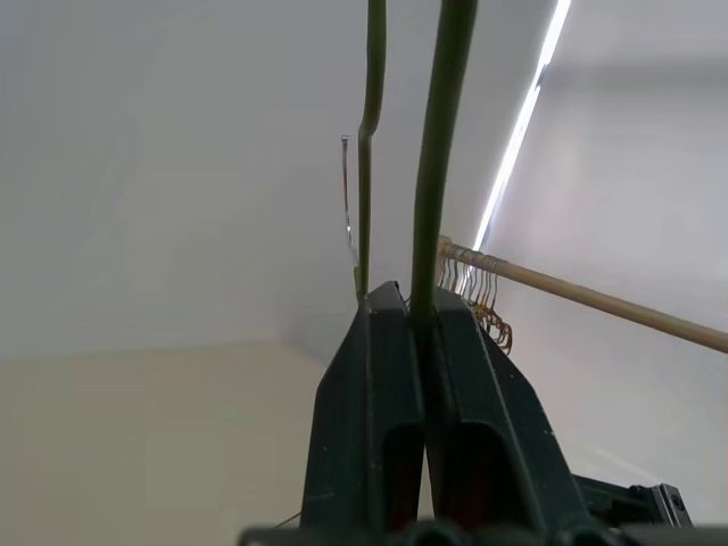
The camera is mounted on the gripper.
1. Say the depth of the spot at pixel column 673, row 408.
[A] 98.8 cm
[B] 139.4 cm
[A] 98.8 cm
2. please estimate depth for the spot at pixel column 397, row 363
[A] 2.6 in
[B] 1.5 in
[A] 2.6 in
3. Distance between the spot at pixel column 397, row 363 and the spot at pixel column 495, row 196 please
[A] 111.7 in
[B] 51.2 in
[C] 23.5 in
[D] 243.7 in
[B] 51.2 in
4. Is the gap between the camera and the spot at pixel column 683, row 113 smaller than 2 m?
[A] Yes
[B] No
[A] Yes
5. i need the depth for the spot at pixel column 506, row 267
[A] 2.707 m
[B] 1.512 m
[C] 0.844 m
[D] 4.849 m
[C] 0.844 m
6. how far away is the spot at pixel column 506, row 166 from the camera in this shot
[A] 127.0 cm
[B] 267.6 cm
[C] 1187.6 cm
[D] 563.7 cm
[A] 127.0 cm
